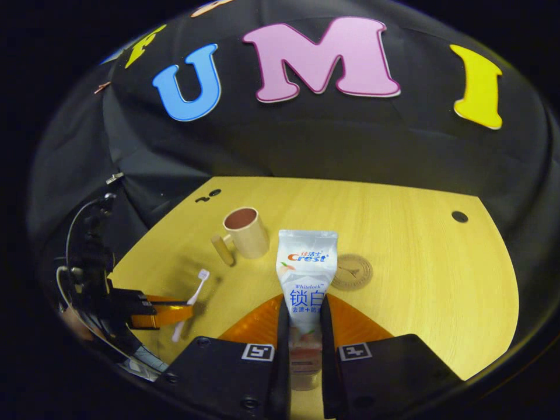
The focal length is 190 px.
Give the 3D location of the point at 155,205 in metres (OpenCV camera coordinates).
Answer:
(-0.671, -0.032, 0.844)

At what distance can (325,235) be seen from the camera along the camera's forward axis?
0.14m

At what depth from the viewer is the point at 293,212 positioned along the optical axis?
50.4 centimetres

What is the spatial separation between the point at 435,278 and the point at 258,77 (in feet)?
2.18

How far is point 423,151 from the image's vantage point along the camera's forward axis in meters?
0.38

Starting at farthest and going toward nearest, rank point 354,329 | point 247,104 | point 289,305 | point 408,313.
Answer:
point 247,104
point 408,313
point 289,305
point 354,329

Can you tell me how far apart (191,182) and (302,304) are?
2.910ft

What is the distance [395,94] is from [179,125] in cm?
72.1

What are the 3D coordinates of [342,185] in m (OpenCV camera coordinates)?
(0.198, -0.089, 0.572)

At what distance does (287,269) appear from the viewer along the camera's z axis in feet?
0.41

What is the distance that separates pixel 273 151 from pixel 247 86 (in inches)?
10.19

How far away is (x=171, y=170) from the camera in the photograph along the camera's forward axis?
783mm

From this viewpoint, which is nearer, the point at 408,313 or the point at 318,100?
the point at 408,313

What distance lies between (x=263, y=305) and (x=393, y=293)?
261 mm

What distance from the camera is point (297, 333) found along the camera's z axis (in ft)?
0.32

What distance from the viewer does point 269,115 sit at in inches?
18.53

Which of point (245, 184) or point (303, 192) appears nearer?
point (303, 192)

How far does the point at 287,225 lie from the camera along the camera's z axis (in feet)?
1.52

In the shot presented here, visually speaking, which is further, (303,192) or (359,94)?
(303,192)

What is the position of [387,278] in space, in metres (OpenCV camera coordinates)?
(0.193, 0.142, 0.280)

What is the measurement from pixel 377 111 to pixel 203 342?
53.4 centimetres

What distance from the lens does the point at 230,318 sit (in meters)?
0.28

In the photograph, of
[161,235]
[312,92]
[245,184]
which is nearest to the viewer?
[312,92]
